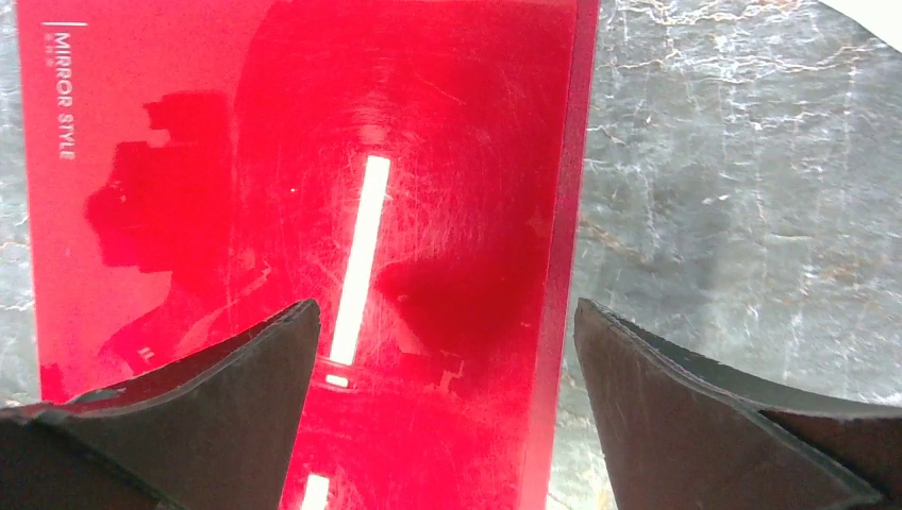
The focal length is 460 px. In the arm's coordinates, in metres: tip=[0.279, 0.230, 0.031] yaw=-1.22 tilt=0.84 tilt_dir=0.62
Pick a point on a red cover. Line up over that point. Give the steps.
Red cover: pixel (317, 149)
Where the gripper would land: (462, 298)
Error right in the picture ~ -0.056 m
Error up in the picture ~ 0.057 m
Picture right, in the arm's axes = (cos(yaw), sin(yaw)) = (cos(-1.22), sin(-1.22)) = (0.344, -0.939)
Picture up, in the arm's axes = (-sin(yaw), cos(yaw)) = (0.939, 0.344)
Move = error right * picture right + error up * picture up = -0.056 * (0.344, -0.939) + 0.057 * (0.939, 0.344) = (0.034, 0.072) m
Goal = tip + move = (0.279, 0.230) + (0.034, 0.072) = (0.313, 0.302) m
Distance to move = sqrt(0.034**2 + 0.072**2) = 0.080 m
Lined up before the move (within 0.02 m)? 0.080 >= 0.02, so no
